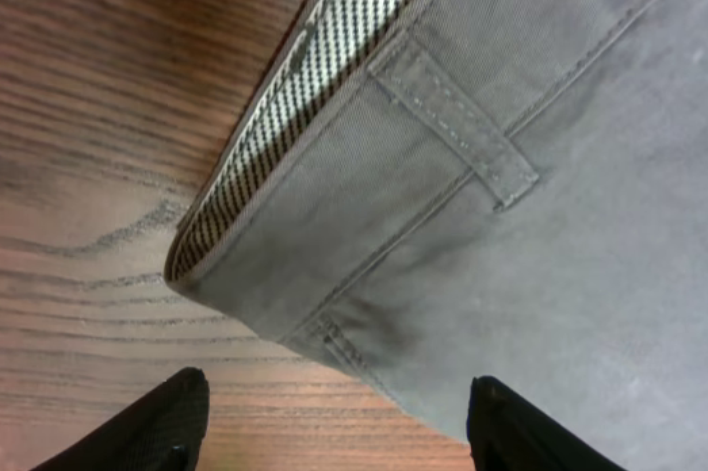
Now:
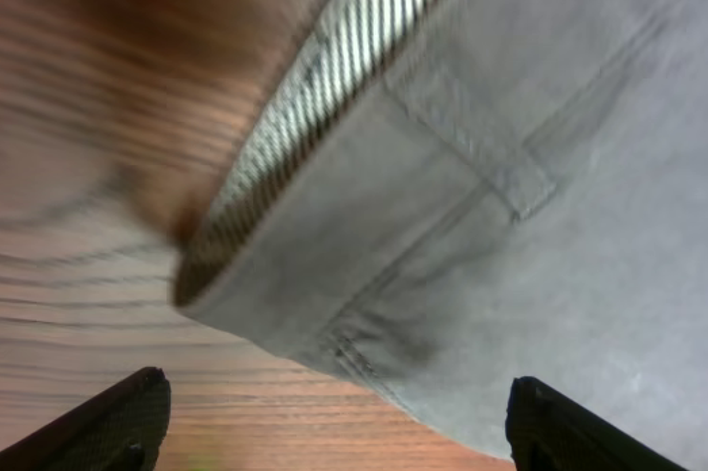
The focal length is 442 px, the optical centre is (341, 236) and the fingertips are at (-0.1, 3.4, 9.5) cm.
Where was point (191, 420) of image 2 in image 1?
[220, 429]
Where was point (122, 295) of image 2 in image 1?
[161, 313]
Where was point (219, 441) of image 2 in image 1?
[245, 450]
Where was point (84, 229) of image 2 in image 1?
[130, 255]
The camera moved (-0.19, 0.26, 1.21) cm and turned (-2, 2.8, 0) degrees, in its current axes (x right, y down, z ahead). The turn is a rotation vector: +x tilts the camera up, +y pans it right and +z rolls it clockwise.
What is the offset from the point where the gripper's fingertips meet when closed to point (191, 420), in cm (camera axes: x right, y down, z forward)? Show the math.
Same point in image 1: (220, 429)
Lens distortion: small
Corrected for the turn = (220, 429) rotated by (2, -2.8, 0) degrees = (198, 414)
Parallax in x = 198 - 191 = 7 px, too small to triangulate
Depth by eye ~ 14.6 cm
Right of the camera = (x - centre x) * depth / focal length = (191 - 341) * 14.6 / 442 = -5.0 cm
Down from the camera = (y - centre y) * depth / focal length = (420 - 236) * 14.6 / 442 = 6.1 cm
Offset = (right, down, depth) - fingertips = (-5.0, 6.1, 14.6) - (-0.1, 3.4, 9.5) = (-4.9, 2.7, 5.1) cm
Would the fingertips close on that exact spot? no
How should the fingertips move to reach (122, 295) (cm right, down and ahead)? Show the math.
Same point in image 1: (161, 313)
Lens distortion: small
Corrected for the turn = (161, 313) rotated by (2, -2.8, 0) degrees = (136, 299)
Parallax in x = 136 - 122 = 14 px
Pixels from centre = 136 - 341 = -205 px
Depth = (focal length * move right - pixels from centre * move ahead) / parallax = (442 * (-0.19) - (-205) * 1.21) / 14 = (-83.98 - (-248.05)) / 14 = 164.07 / 14 = 11.7 cm
Right of the camera = (x - centre x) * depth / focal length = (122 - 341) * 11.7 / 442 = -5.8 cm
Down from the camera = (y - centre y) * depth / focal length = (295 - 236) * 11.7 / 442 = 1.6 cm
Offset = (right, down, depth) - fingertips = (-5.8, 1.6, 11.7) - (-0.1, 3.4, 9.5) = (-5.7, -1.8, 2.2) cm
Would the fingertips close on that exact spot? no
